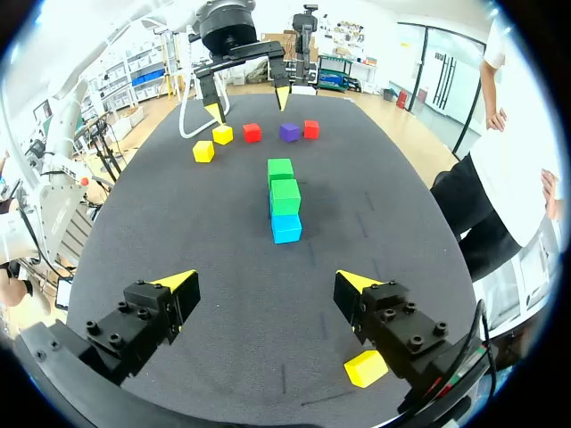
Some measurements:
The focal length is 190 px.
- If I poke the left side of the yellow cube near [202, 151], as seen in the image, does it move closer to the purple cube near [290, 133]?
(A) no
(B) yes
- B
- If someone denied that the red cube near [252, 131] is nearer the camera than the green cube near [286, 198], would they be wrong or right?
(A) right
(B) wrong
- A
- A horizontal scan of the image sees the purple cube near [290, 133] before the yellow cube near [202, 151]. At which edge, left or right, does the scan finish?
(A) left
(B) right
- A
